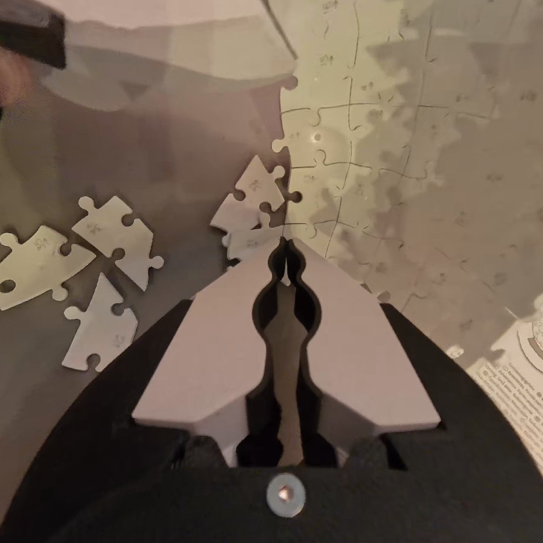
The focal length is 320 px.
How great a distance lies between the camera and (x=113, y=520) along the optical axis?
1.87 inches

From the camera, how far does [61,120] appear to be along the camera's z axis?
14.9 cm

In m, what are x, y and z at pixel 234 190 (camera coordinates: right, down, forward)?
(-0.017, -0.039, 0.156)

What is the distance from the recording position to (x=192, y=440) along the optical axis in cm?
6.1

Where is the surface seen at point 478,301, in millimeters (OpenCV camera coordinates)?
(68, 10, 102)

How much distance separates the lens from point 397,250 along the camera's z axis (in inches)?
5.17

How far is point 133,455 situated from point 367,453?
0.042 meters

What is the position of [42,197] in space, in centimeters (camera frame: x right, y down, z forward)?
(-9.9, -3.2, 14.5)

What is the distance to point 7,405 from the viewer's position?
13.6 cm

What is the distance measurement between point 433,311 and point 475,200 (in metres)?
0.042

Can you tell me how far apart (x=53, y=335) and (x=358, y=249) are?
0.452 feet

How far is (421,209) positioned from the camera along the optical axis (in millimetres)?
119

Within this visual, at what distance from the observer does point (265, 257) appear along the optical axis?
0.117m

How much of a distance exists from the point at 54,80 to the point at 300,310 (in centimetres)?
9.4

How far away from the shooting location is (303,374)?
0.240 feet

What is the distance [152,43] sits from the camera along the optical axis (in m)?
0.064
